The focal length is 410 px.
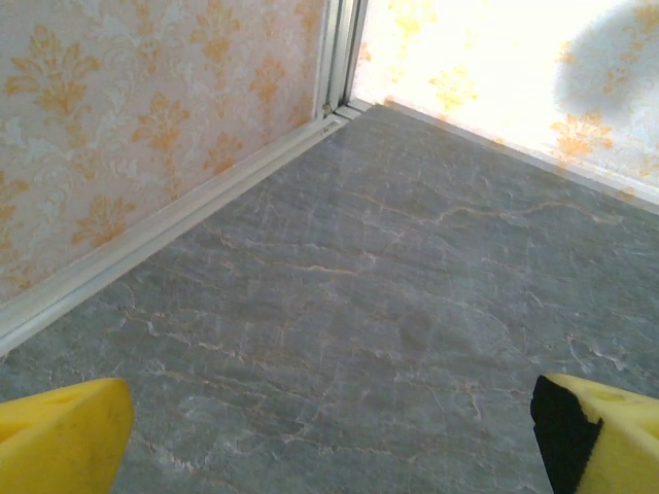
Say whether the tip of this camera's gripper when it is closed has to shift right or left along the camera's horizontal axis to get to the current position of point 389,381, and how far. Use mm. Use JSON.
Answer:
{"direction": "right", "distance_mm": 36}

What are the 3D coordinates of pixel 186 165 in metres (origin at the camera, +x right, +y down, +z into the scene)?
(-0.132, -0.079, 0.386)

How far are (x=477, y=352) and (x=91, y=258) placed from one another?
0.299m

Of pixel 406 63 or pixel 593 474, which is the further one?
pixel 406 63

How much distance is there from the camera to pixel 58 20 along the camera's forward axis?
0.238 m

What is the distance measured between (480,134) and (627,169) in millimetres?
151

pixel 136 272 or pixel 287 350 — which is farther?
pixel 136 272

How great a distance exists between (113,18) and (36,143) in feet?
0.317

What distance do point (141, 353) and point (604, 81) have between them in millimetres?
460

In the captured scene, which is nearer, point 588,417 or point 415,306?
point 588,417

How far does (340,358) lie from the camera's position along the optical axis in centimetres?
24.0

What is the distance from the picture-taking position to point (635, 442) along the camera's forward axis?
62 millimetres

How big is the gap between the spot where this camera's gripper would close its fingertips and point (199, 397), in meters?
0.144

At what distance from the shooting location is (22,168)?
25.9cm

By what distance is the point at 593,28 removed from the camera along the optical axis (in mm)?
369

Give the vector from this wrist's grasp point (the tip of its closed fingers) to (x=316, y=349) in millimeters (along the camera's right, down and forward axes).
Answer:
(-6, 26, 148)

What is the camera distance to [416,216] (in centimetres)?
34.5

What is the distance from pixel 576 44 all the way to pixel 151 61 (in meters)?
0.382

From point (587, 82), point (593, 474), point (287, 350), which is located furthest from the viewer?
point (587, 82)

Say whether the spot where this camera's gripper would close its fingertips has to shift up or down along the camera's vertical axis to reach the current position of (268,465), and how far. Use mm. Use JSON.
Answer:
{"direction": "down", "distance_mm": 70}

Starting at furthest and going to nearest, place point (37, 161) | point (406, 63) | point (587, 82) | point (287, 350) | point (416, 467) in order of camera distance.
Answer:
point (406, 63)
point (587, 82)
point (37, 161)
point (287, 350)
point (416, 467)

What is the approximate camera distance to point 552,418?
0.277 ft

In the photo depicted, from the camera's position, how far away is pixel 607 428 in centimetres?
6.8

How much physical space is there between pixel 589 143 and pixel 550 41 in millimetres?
111

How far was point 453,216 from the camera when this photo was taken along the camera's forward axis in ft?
1.152

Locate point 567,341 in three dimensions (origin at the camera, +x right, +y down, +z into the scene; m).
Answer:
(0.163, 0.062, 0.268)

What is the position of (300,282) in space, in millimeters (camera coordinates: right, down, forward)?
(-17, 24, 277)
